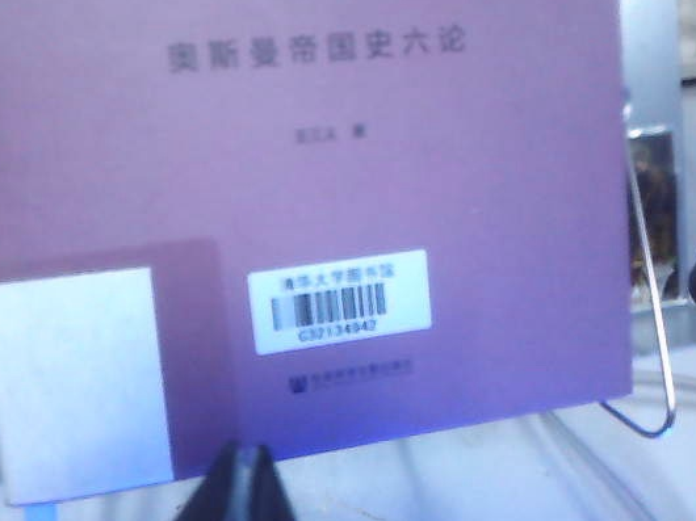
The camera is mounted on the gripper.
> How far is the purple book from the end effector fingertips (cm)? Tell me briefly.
The distance separating the purple book from the fingertips is 5.9 cm.
